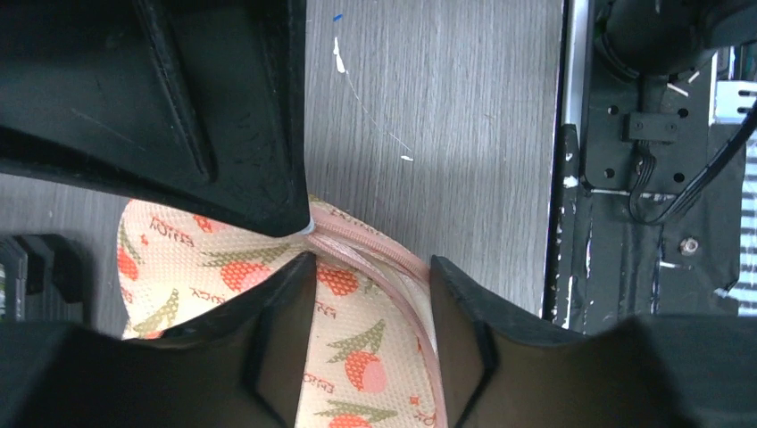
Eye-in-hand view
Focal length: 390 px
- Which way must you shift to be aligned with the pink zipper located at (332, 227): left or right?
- Left.
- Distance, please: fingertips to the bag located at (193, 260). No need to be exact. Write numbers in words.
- Seven centimetres.
